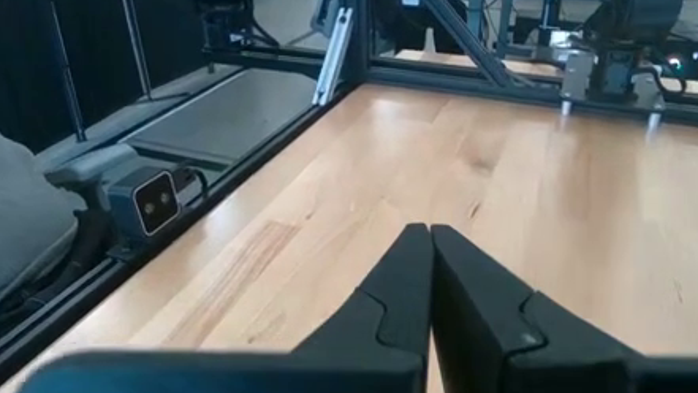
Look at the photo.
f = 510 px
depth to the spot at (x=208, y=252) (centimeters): 46.6
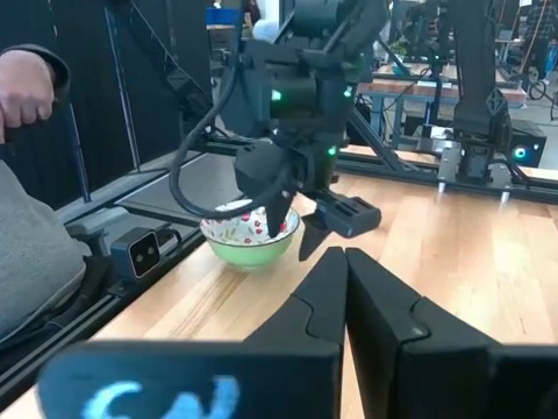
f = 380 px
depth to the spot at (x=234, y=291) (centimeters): 45.9
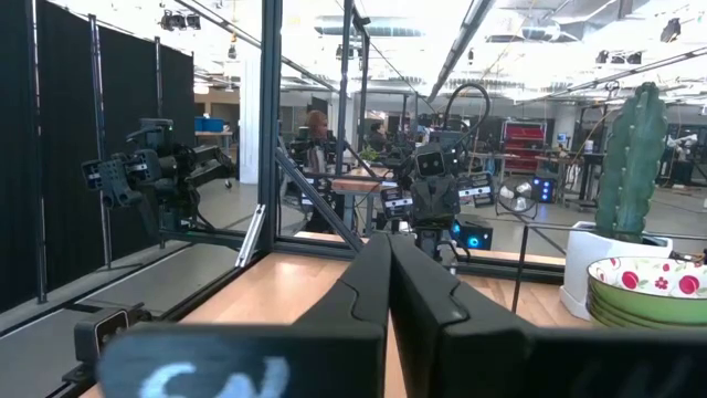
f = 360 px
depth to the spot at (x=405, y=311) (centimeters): 8.6
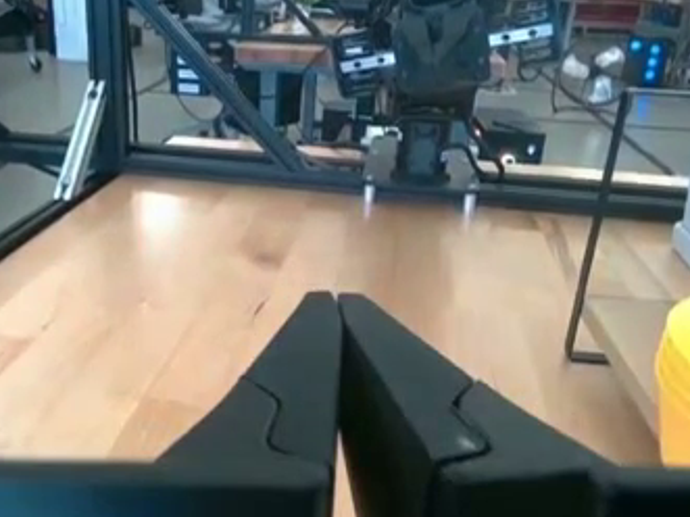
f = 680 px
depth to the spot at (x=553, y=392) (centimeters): 48.0
